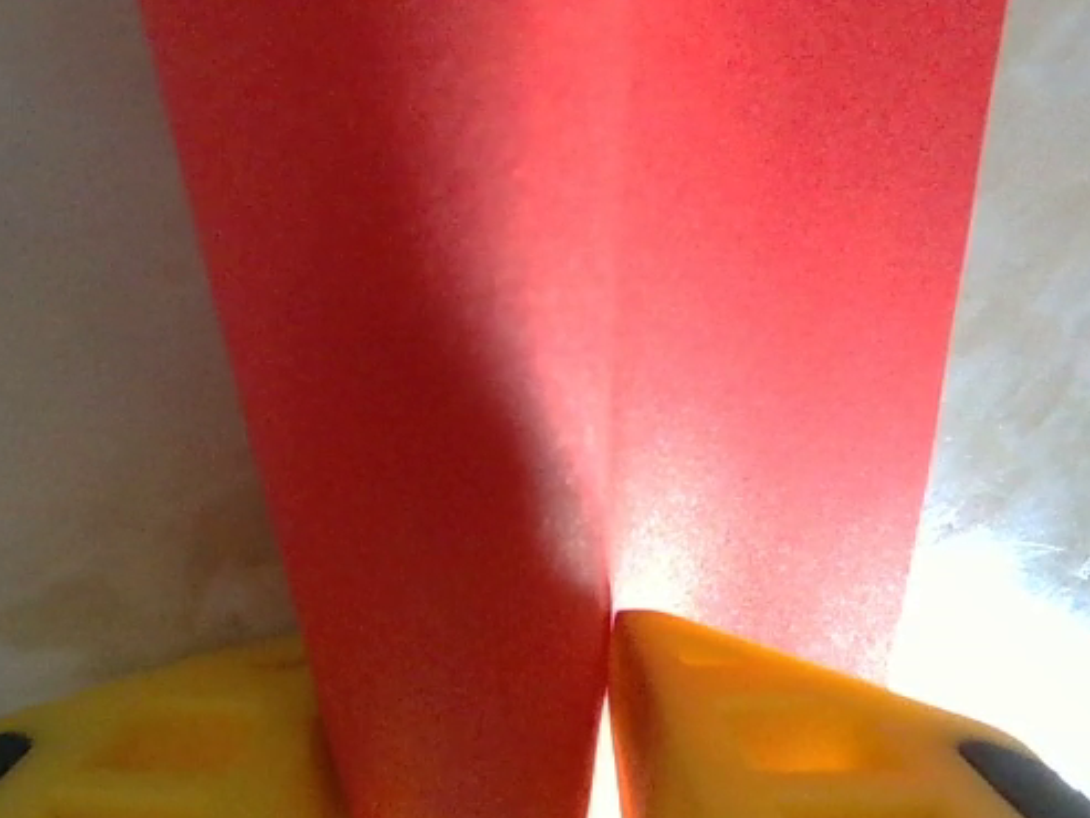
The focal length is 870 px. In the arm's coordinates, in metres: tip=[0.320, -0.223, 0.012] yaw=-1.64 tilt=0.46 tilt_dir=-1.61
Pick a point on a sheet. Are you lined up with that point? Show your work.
Sheet: at (562, 237)
Where the gripper would land: (488, 650)
Gap right in the image ≈ 0.004 m
Gap up in the image ≈ 0.047 m
Image right, in the arm's axes = (cos(yaw), sin(yaw)) = (cos(-1.64), sin(-1.64)) = (-0.069, -0.998)
Image up, in the arm's axes = (-sin(yaw), cos(yaw)) = (0.998, -0.069)
Move = gap right * image right + gap up * image up = 0.004 * (-0.069, -0.998) + 0.047 * (0.998, -0.069) = (0.047, -0.007) m
Goal = tip + move = (0.320, -0.223) + (0.047, -0.007) = (0.367, -0.230) m
Distance to move = sqrt(0.047^2 + (-0.007)^2) = 0.048 m
Lined up (within 0.02 m)? 0.048 >= 0.02, so no
